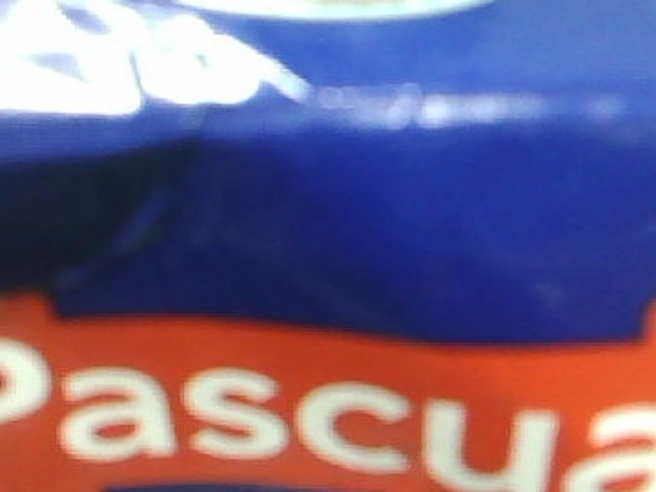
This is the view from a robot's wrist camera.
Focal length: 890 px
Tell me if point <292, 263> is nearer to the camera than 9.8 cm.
yes
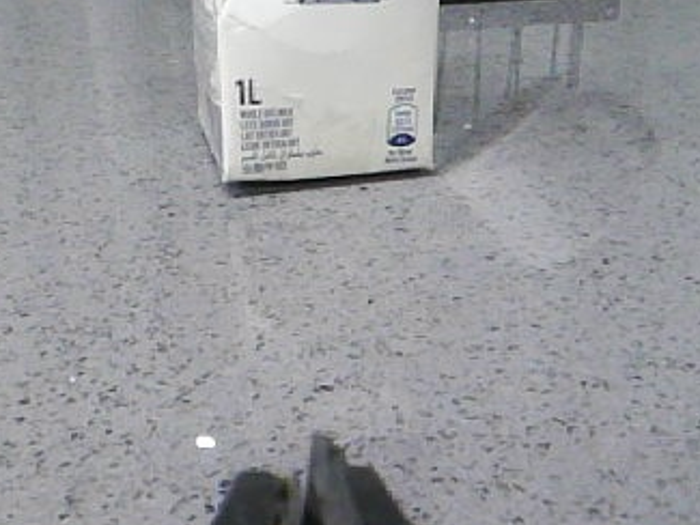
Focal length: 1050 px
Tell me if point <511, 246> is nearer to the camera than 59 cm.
yes
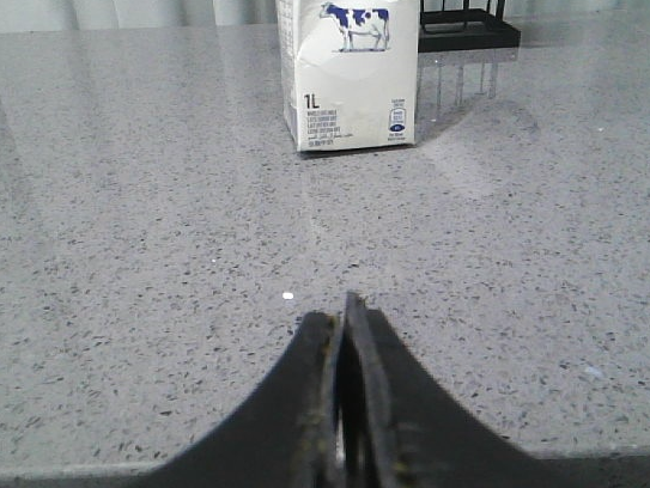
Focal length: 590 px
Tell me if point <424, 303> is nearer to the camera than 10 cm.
no
